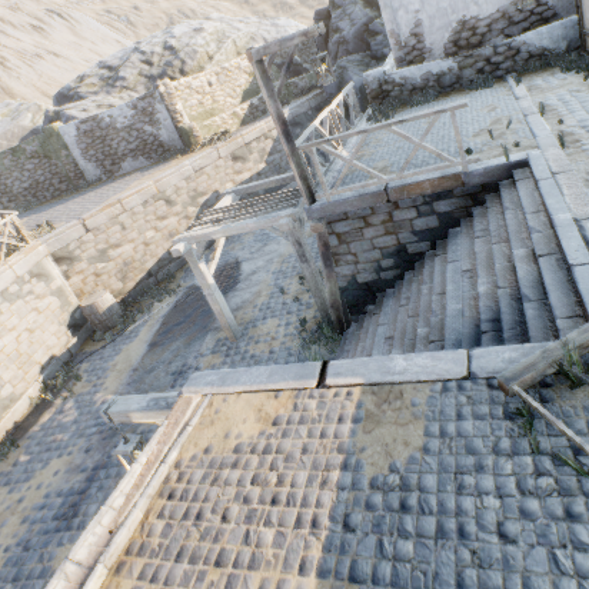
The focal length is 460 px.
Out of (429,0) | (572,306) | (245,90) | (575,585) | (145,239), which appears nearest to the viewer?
(575,585)

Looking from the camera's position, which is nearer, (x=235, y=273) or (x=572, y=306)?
(x=572, y=306)

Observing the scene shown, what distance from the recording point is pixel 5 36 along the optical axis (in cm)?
5699

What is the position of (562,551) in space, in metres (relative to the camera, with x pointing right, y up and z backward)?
(1.50, -1.41, -2.70)

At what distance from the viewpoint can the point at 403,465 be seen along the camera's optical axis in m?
3.52

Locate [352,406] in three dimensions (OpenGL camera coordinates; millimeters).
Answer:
(522, -957, -4176)

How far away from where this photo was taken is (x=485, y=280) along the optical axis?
604cm

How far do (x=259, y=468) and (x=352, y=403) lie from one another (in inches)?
37.1

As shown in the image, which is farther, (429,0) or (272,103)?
(429,0)

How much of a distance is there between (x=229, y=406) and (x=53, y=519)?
6672mm

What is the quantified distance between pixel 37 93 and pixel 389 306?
5400 centimetres

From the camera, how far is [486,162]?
24.3 ft

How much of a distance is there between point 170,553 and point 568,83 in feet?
36.5

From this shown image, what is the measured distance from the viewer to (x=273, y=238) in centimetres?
1710

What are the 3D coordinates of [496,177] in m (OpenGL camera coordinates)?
(3.40, 1.97, -7.32)

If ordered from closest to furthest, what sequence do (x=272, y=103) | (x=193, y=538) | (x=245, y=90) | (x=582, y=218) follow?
(x=193, y=538), (x=582, y=218), (x=272, y=103), (x=245, y=90)

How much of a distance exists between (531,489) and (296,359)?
7.56 metres

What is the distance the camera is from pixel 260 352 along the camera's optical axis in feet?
37.1

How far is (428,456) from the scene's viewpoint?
11.5ft

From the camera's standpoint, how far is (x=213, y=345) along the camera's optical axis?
12.4m

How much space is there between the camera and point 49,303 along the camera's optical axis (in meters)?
14.6

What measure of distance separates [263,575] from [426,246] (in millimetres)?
6566
